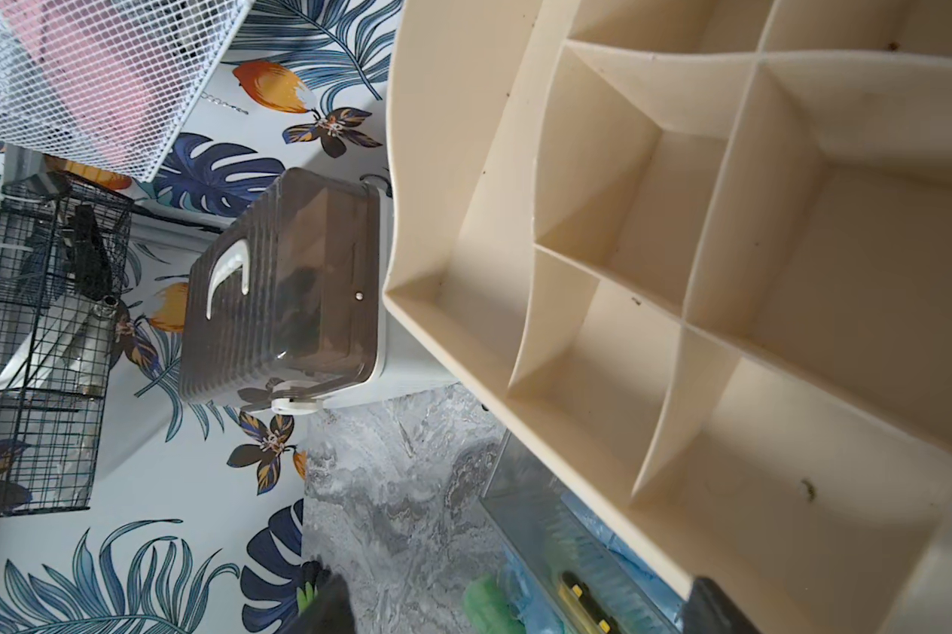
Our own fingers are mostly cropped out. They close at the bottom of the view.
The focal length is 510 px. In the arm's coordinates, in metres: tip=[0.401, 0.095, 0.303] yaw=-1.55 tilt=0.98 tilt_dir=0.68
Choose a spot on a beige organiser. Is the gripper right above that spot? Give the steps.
Beige organiser: pixel (828, 156)
Spot straight below the gripper: (643, 575)
Gap right in the image ≈ 0.050 m
Gap up in the image ≈ 0.093 m
Image right, in the arm's axes = (cos(yaw), sin(yaw)) = (cos(-1.55), sin(-1.55)) = (0.021, -1.000)
Image up, in the arm's axes = (-sin(yaw), cos(yaw)) = (1.000, 0.021)
Move = gap right · image right + gap up · image up = 0.050 · (0.021, -1.000) + 0.093 · (1.000, 0.021) = (0.094, -0.048) m
Target = tip + move = (0.401, 0.095) + (0.094, -0.048) = (0.495, 0.047) m
Distance to move = √(0.094² + (-0.048)²) = 0.106 m
Lined up (within 0.02 m)? 0.106 ≥ 0.02, so no
